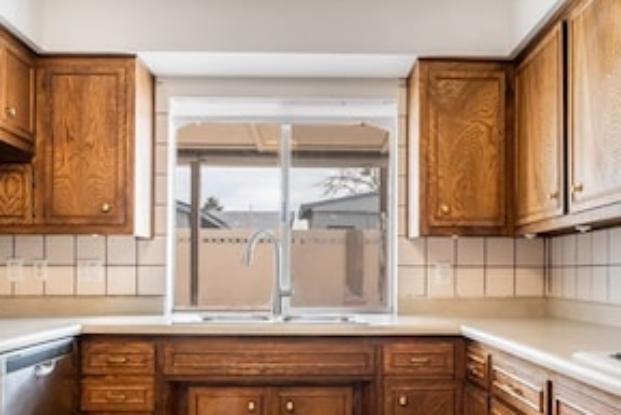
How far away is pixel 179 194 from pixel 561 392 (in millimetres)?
2349

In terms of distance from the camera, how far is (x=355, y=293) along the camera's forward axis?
3.37 meters

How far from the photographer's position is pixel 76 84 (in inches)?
119

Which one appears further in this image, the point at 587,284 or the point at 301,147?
the point at 301,147

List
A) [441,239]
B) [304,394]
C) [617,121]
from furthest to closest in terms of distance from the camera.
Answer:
[441,239] → [304,394] → [617,121]

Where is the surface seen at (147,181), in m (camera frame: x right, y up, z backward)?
(-0.78, 0.11, -3.17)

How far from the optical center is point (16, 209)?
296cm

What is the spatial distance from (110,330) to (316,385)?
865mm

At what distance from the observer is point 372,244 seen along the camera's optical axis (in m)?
3.39

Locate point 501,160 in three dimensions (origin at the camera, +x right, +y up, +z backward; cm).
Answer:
(88, 21, -294)

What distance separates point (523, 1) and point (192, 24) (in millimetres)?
1431

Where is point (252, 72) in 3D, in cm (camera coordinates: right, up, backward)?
(-27, 65, -326)

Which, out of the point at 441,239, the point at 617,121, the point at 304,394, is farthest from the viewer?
the point at 441,239

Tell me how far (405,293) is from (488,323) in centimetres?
63

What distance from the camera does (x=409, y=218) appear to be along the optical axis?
314 cm

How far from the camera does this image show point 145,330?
8.50 feet

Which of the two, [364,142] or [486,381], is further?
[364,142]

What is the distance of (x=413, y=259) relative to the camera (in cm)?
319

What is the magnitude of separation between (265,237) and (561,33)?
5.51 feet

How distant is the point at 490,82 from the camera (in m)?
2.97

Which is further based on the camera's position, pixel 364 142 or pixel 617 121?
pixel 364 142

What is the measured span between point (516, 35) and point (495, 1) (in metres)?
0.23

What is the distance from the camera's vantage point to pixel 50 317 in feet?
10.2
